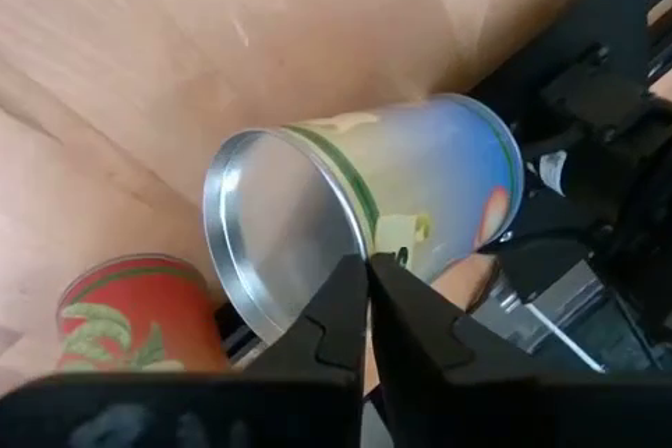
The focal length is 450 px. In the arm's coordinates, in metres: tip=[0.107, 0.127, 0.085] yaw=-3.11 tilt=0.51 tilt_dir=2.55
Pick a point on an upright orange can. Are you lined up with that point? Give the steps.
Upright orange can: pixel (130, 314)
Where the gripper would land: (252, 104)
Offset right in the image ≈ -0.066 m
Offset up in the image ≈ -0.062 m
Image right, in the arm's axes = (cos(yaw), sin(yaw)) = (cos(-3.11), sin(-3.11)) = (-1.000, -0.032)
Image up, in the arm's axes = (-sin(yaw), cos(yaw)) = (0.032, -1.000)
Move = offset right × image right + offset up × image up = -0.066 × (-1.000, -0.032) + (-0.062) × (0.032, -1.000) = (0.064, 0.064) m
Goal = tip + move = (0.107, 0.127) + (0.064, 0.064) = (0.171, 0.191) m
Length of the move = √(0.064² + 0.064²) = 0.091 m
Lined up (within 0.02 m)? 0.091 ≥ 0.02, so no
